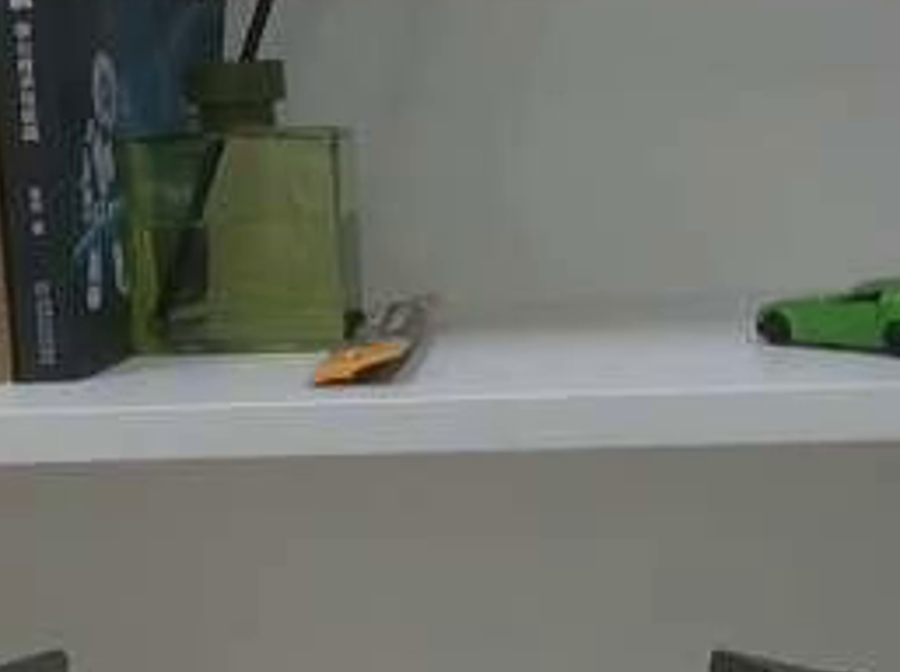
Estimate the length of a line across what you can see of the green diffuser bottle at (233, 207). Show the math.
Physical size ≈ 9.0 cm
Edges: (130, 213), (350, 201)
Size in the image = √((350 - 130)² + (213 - 201)²) = 220 px
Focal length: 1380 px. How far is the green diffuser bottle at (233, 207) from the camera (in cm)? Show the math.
Distance = focal length × physical size / size in the image = 1380 × 9.0 / 220 = 56.5 cm
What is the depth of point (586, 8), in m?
0.645
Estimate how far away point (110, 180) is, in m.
0.542
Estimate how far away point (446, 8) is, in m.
0.653
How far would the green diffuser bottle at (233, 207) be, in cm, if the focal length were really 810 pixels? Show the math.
Distance = focal length × physical size / size in the image = 810 × 9.0 / 220 = 33.1 cm
